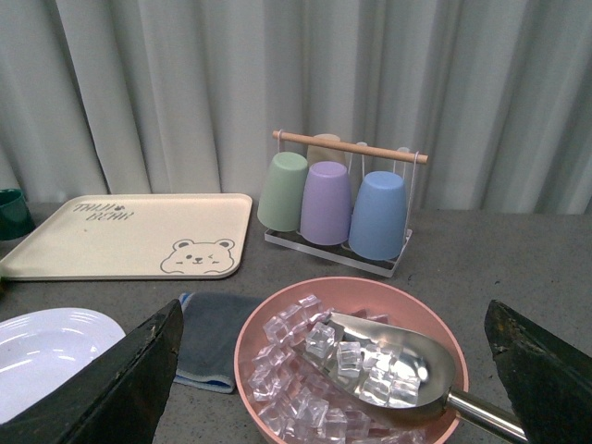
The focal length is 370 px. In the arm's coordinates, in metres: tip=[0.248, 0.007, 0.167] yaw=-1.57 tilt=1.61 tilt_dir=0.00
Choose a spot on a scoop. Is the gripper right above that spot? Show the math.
Scoop: at (351, 362)
Going straight down, the gripper lands: below the picture
Error right in the picture ≈ 0.036 m
Error up in the picture ≈ 0.159 m
Picture right, in the arm's axes = (cos(yaw), sin(yaw)) = (cos(-1.57), sin(-1.57)) = (0.001, -1.000)
Picture up, in the arm's axes = (-sin(yaw), cos(yaw)) = (1.000, 0.001)
Move = error right × picture right + error up × picture up = 0.036 × (0.001, -1.000) + 0.159 × (1.000, 0.001) = (0.159, -0.036) m
New position = tip + move = (0.248, 0.007) + (0.159, -0.036) = (0.407, -0.029) m
Distance to move = √(0.159² + (-0.036)²) = 0.163 m
Lined up (within 0.02 m)? 0.163 ≥ 0.02, so no
